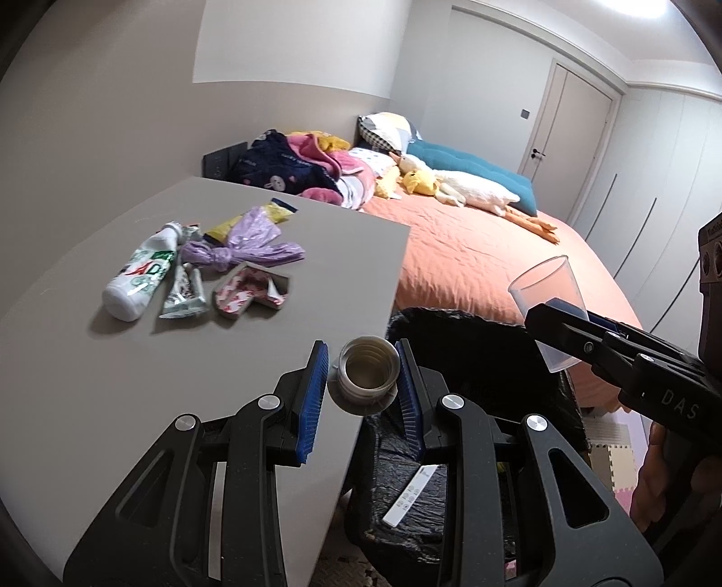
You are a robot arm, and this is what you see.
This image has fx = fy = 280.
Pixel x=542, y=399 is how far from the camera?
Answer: Its depth is about 38.8 cm.
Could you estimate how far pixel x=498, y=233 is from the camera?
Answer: The camera is 129.1 cm from pixel x=498, y=233.
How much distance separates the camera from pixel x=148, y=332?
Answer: Its depth is about 20.7 cm.
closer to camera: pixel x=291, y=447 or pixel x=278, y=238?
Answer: Going with pixel x=291, y=447.
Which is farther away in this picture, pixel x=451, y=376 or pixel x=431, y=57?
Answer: Pixel x=431, y=57 sits farther back.
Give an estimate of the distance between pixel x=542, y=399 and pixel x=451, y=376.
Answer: That's roughly 19.0 cm.
